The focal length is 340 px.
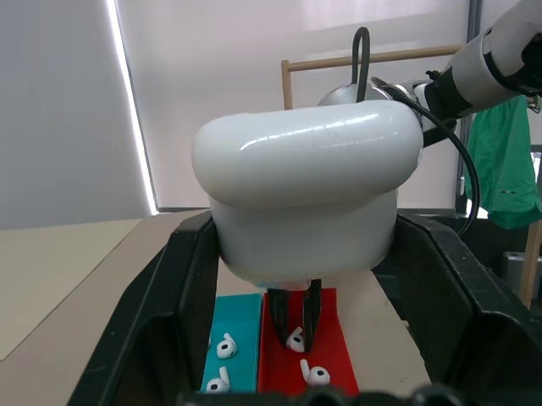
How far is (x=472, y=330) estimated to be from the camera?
2.36 inches

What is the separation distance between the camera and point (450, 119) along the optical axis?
1.076ft

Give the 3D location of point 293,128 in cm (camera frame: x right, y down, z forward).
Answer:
(0.5, -1.7, 7.3)

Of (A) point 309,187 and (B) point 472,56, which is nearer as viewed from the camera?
(A) point 309,187

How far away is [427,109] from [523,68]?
0.078m

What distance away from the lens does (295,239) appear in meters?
0.087

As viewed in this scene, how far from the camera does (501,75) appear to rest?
0.865 feet

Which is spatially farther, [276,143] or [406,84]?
[406,84]

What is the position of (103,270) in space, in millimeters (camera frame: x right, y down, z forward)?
(-242, 96, 480)

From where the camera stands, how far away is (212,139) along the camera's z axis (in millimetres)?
75

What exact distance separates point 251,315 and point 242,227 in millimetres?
262

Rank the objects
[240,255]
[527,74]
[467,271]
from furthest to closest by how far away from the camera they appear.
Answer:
[527,74] → [240,255] → [467,271]

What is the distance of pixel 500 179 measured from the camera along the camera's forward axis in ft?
2.484

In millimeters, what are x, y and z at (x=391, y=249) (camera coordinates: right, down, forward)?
(34, 13, 94)

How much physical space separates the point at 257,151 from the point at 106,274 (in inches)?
18.53

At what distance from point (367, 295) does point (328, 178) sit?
0.320 metres

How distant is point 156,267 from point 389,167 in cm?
5.4

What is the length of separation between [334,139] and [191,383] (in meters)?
0.060

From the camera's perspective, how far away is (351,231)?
85 millimetres

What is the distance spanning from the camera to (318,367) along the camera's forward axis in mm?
265

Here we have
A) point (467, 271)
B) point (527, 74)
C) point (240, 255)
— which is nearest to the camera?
point (467, 271)

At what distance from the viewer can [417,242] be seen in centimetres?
7.9
